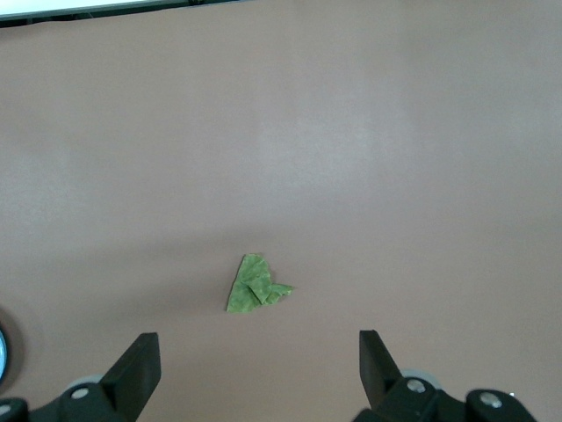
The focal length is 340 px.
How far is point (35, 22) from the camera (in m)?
0.58
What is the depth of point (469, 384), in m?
0.66
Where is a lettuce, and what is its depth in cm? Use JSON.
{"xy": [255, 285], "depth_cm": 61.6}
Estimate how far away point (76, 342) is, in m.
0.62
